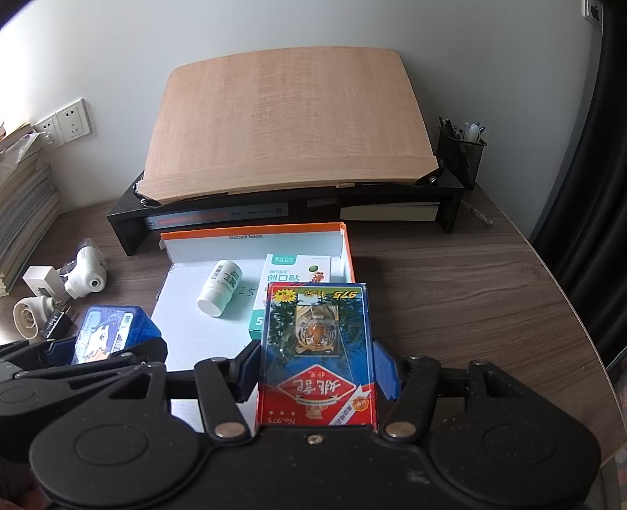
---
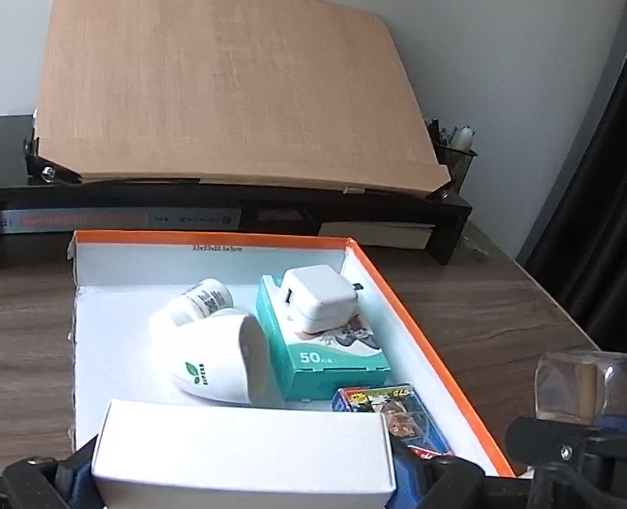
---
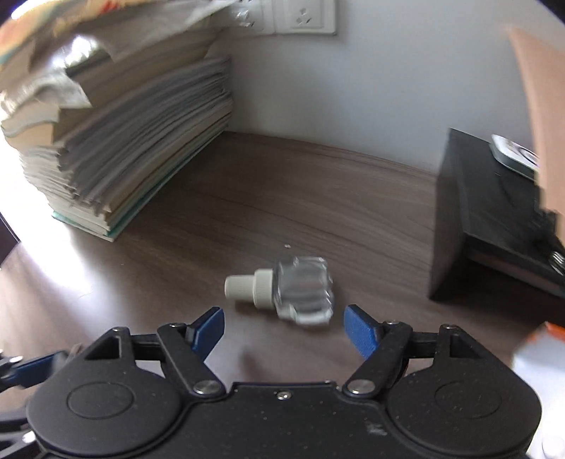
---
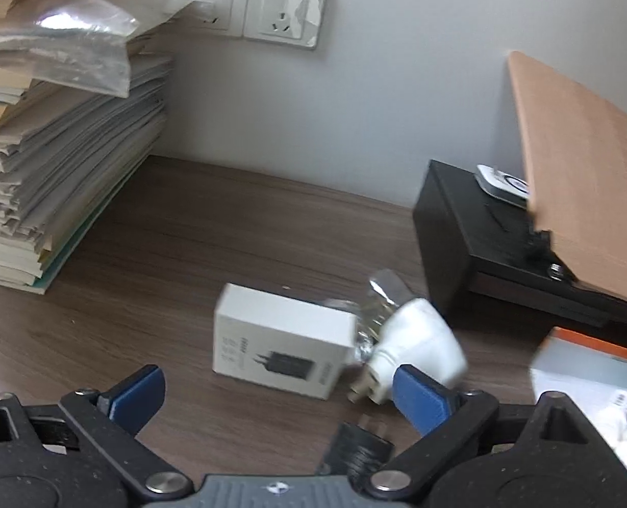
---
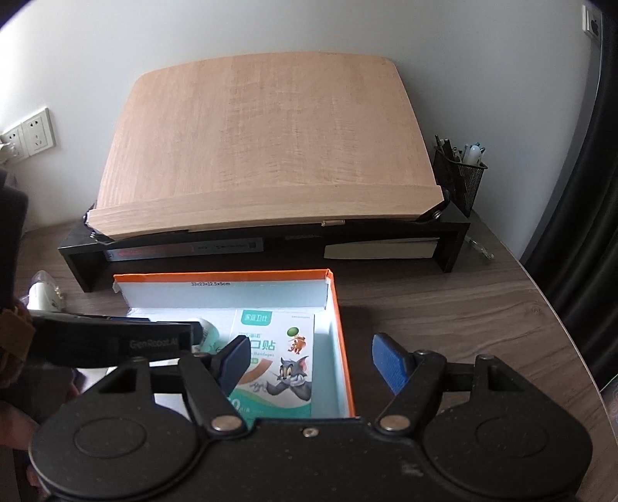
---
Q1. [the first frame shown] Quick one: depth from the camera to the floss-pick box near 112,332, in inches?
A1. 5.9

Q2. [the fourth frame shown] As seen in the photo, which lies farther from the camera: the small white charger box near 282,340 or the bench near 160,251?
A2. bench

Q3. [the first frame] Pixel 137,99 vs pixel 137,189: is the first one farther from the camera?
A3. Yes.

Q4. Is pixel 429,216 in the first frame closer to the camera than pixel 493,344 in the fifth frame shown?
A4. No.

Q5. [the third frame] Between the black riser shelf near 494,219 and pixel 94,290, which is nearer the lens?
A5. black riser shelf near 494,219

